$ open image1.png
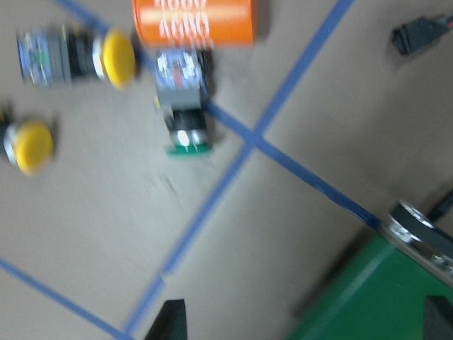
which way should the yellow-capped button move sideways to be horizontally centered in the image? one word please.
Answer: Right
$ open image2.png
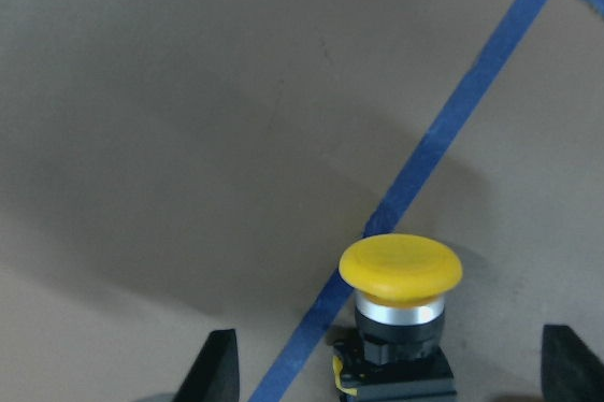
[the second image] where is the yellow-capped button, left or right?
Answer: Right
